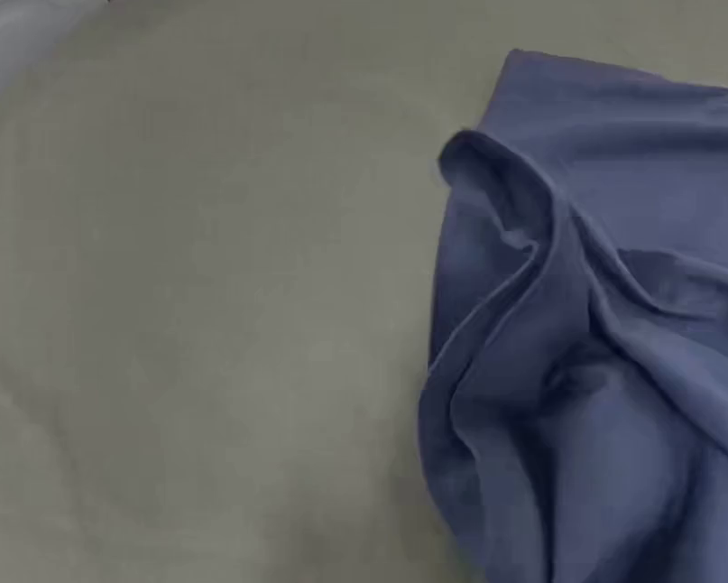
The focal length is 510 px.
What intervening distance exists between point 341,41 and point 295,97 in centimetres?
9.3

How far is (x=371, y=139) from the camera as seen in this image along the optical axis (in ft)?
0.822

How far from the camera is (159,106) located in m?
0.352

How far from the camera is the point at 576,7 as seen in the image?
0.374m

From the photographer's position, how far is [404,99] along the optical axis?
0.275 metres

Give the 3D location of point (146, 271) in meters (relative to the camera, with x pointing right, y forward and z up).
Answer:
(-0.098, 0.224, 0.012)

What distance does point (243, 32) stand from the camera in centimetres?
43.4

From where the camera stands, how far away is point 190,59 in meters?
0.414

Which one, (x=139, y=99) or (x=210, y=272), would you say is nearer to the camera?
(x=210, y=272)

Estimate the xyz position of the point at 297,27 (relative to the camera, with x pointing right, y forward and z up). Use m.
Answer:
(-0.070, 0.411, 0.222)

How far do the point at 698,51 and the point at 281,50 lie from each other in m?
0.303

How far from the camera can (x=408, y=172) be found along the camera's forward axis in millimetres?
225

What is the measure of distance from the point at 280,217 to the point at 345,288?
0.181 ft

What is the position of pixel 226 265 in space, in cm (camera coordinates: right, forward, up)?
(-5.6, 21.0, 1.2)

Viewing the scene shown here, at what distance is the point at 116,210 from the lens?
10.44 inches

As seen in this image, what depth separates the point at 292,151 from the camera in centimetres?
25.8

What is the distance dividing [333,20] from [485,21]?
0.422 feet

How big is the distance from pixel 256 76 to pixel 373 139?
0.146 metres
